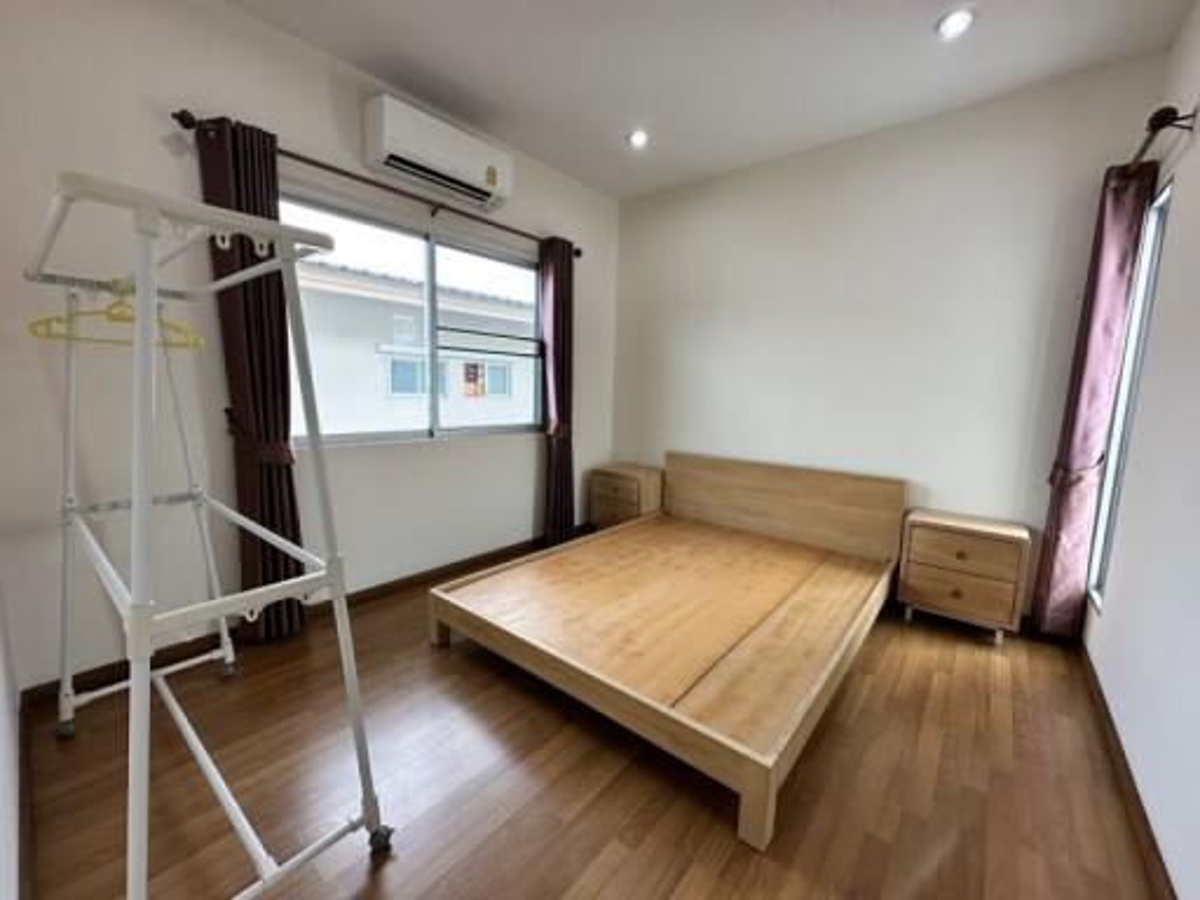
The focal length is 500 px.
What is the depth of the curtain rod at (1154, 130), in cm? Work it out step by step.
Edges: (1129, 163), (1195, 124)
Physical span ≈ 28.1 cm
Apparent span = sqrt((1195 - 1129)^2 + (163 - 124)^2) = 77 px
Distance from the camera = focal length * physical span / apparent span = 500 * 28.1 / 77 = 182.5 cm
